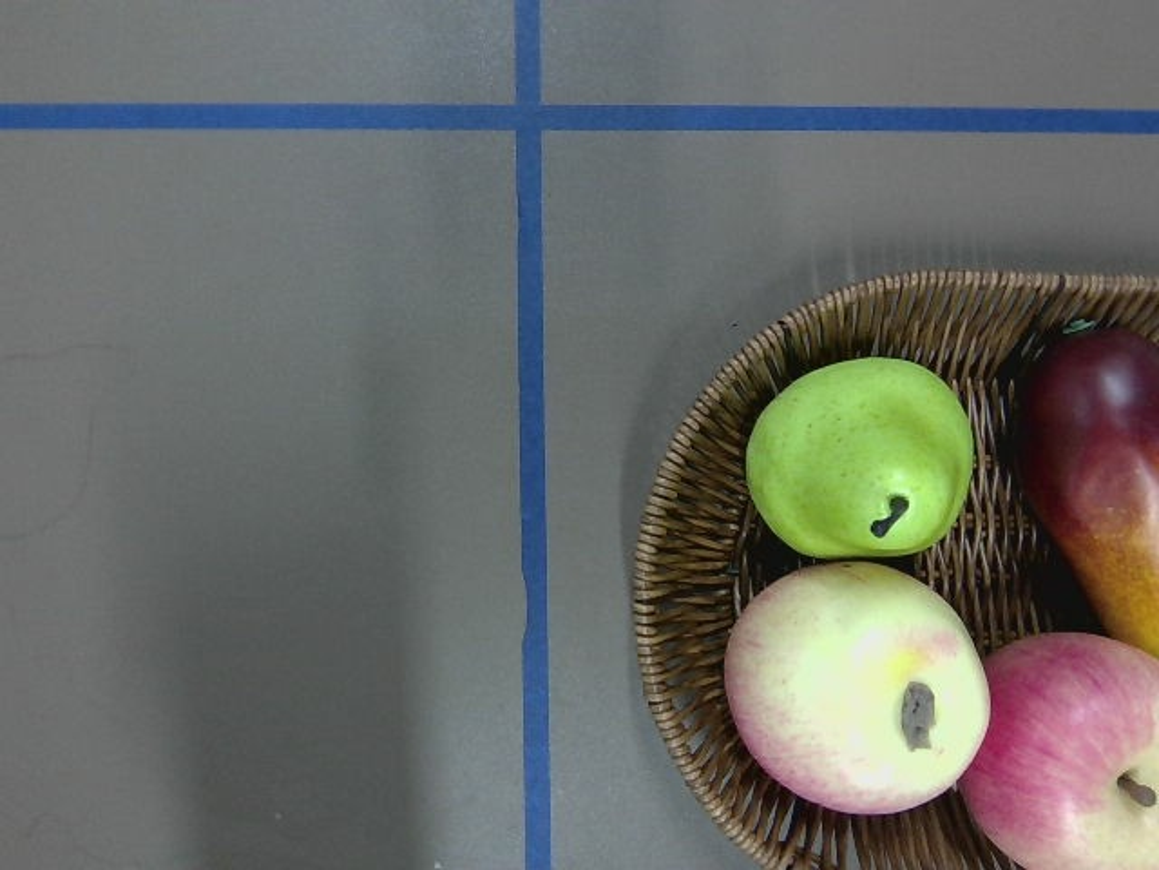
1. Which direction on screen, down or up, brings the green pear to the wicker basket seen at x=967, y=325?
up
2. Is the green pear too wide for gripper fingers that max out at 3cm?
yep
